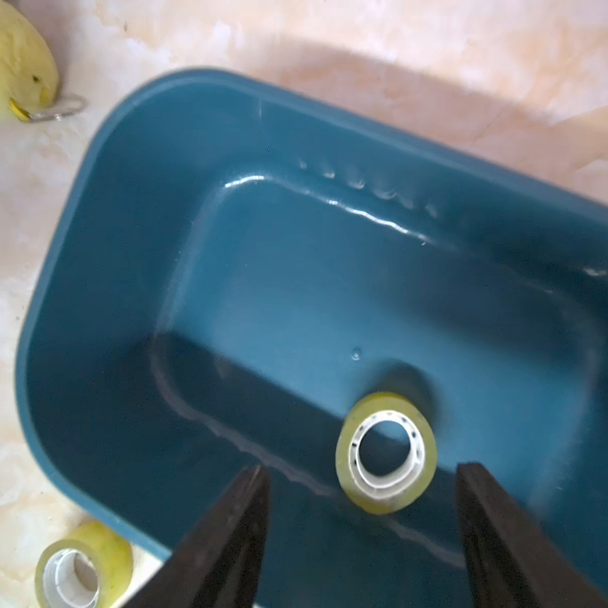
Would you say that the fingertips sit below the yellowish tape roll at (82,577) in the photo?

no

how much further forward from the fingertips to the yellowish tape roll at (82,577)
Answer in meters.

0.049

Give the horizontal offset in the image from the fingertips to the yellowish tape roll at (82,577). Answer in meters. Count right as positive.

-0.163

